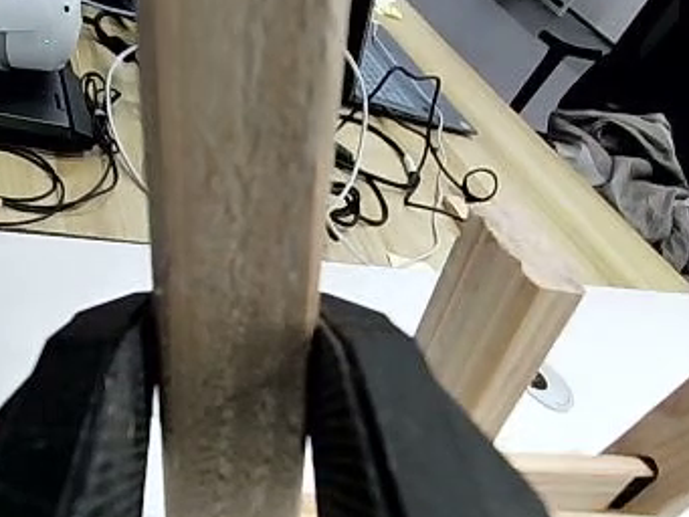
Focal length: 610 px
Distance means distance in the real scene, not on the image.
Input: how far apart point (x=540, y=211) and point (x=277, y=285)
Output: approx 36 inches
Input: What distance is point (x=277, y=285) from the camera at?
Output: 3 inches, roughly.
Input: What is the distance between the camera and point (x=386, y=219)?
Output: Its depth is about 28 inches.
Input: From the camera's point of view, how much farther is point (x=15, y=120) than point (x=259, y=73)?
Output: 15 inches more distance.
Input: What's the distance from my viewpoint to point (x=540, y=211)?
Output: Depth: 38 inches.
